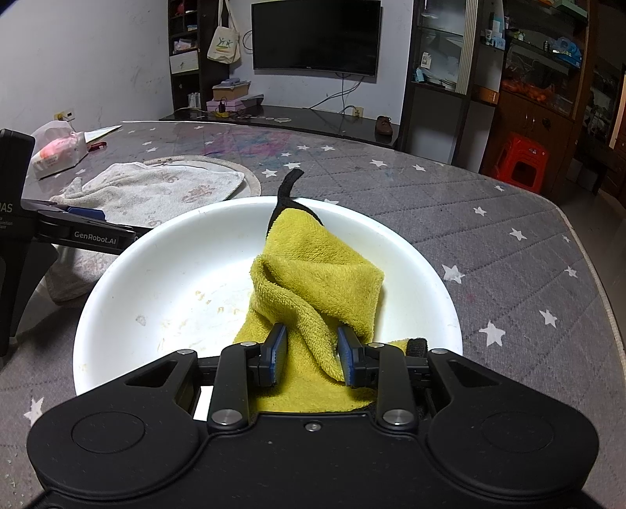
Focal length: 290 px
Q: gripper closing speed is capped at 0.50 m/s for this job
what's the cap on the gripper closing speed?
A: 0.50 m/s
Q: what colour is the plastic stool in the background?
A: red
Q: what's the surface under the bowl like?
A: it's a grey quilted tabletop cover with white stars on it.
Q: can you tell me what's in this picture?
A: a black gripper is holding a yellow-green cloth over a big white bowl on a star-patterned table cover, with a whitish towel to the left and a tv and cabinets in the background.
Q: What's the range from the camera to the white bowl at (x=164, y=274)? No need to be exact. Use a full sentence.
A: The z-distance from the camera to the white bowl at (x=164, y=274) is 200 mm.
